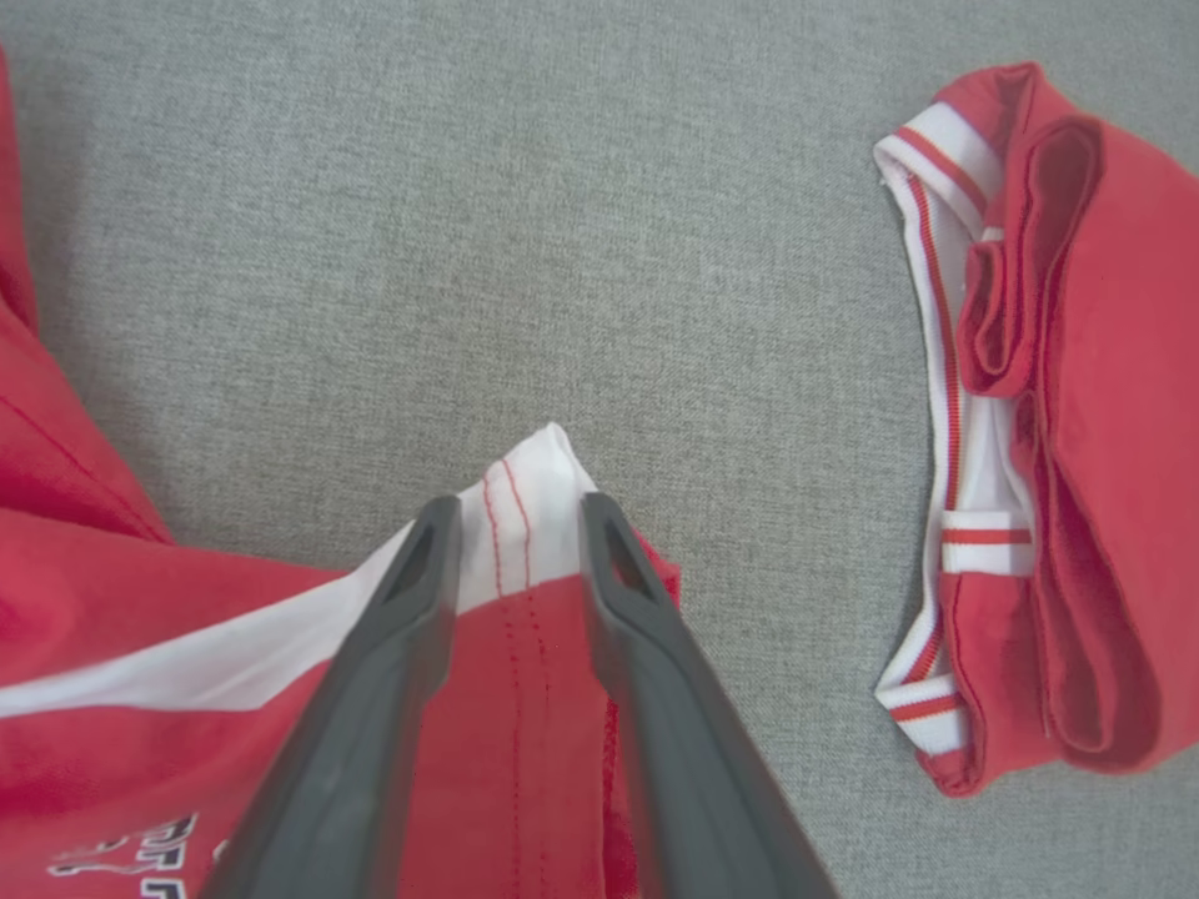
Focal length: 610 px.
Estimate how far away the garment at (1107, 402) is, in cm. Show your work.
Actual span ≈ 14.4 cm
Opposite edges: (1107, 124), (1108, 770)
Apparent span = √((1108 − 1107)² + (770 − 124)²) = 646 px
Depth = focal length × actual span / apparent span = 610 × 14.4 / 646 = 13.6 cm
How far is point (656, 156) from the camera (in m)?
0.160
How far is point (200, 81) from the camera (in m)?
0.143
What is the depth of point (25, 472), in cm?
10.6
